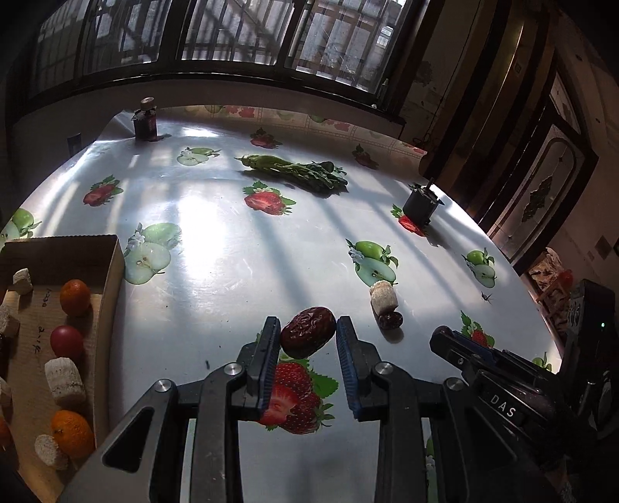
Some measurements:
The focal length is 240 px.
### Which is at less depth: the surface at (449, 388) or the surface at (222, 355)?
the surface at (449, 388)

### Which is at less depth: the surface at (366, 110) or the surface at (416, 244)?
the surface at (416, 244)

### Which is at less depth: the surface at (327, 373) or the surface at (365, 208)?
the surface at (327, 373)

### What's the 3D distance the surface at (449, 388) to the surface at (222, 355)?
15.9 cm

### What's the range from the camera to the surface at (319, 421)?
15.1 cm

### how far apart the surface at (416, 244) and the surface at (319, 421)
31.4 cm

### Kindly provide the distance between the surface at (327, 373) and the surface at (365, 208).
29.6 cm

